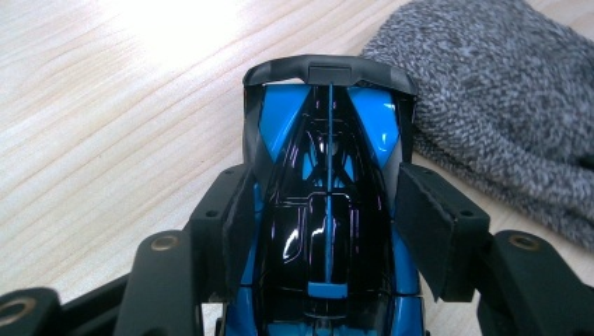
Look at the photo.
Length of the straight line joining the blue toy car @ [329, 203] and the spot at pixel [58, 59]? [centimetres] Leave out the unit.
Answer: 17.1
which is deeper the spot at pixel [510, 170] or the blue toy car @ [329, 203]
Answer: spot at pixel [510, 170]
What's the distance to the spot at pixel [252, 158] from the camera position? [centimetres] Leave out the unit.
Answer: 9.8
